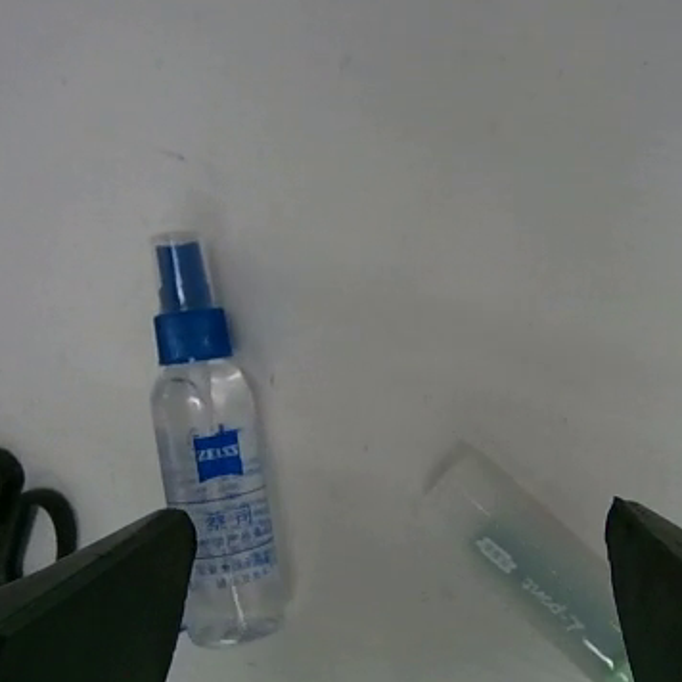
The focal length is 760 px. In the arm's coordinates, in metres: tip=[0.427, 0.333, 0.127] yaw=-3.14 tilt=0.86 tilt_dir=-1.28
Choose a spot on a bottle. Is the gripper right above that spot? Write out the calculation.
Bottle: at (205, 422)
Spot straight below the gripper: (494, 472)
Offset right in the image ≈ -0.084 m
Offset up in the image ≈ 0.015 m
Image right, in the arm's axes = (cos(yaw), sin(yaw)) = (cos(-3.14), sin(-3.14)) = (-1.000, -0.002)
Image up, in the arm's axes = (-sin(yaw), cos(yaw)) = (0.002, -1.000)
Move = offset right × image right + offset up × image up = -0.084 × (-1.000, -0.002) + 0.015 × (0.002, -1.000) = (0.084, -0.015) m
New position = tip + move = (0.427, 0.333) + (0.084, -0.015) = (0.511, 0.318) m
Length of the move = √(0.084² + (-0.015)²) = 0.085 m
Lined up (within 0.02 m)? 0.085 ≥ 0.02, so no
